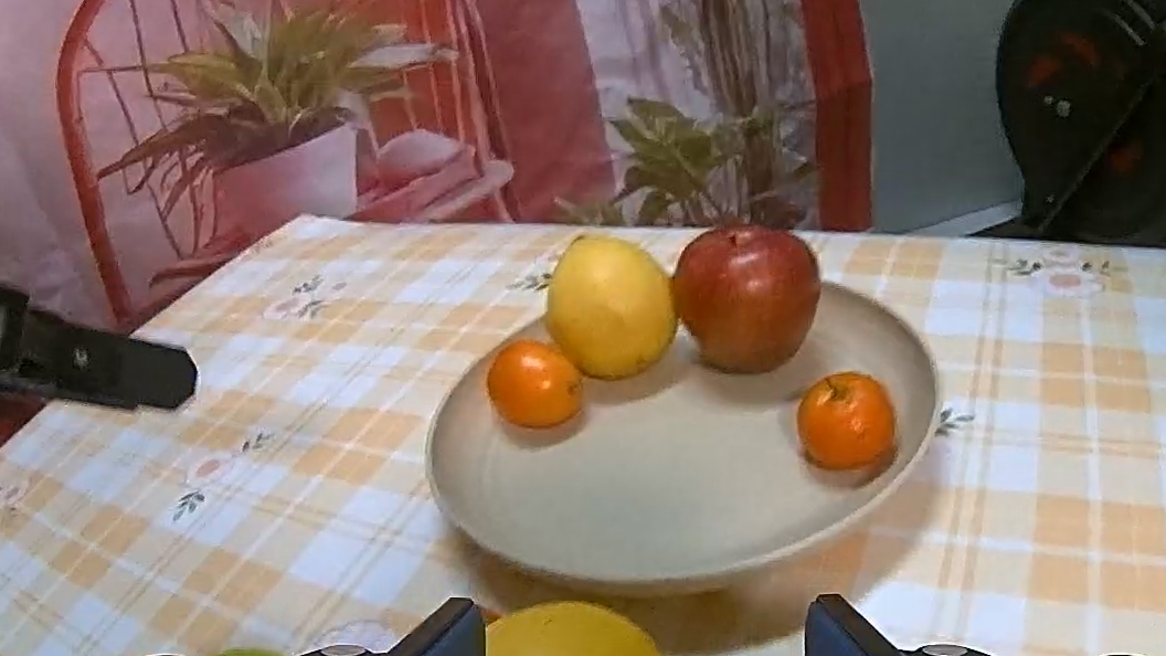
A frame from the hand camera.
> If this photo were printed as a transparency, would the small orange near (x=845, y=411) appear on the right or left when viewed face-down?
Left.
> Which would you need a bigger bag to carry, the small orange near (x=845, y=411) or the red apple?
The red apple.
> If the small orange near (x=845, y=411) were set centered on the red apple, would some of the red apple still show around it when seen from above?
Yes.
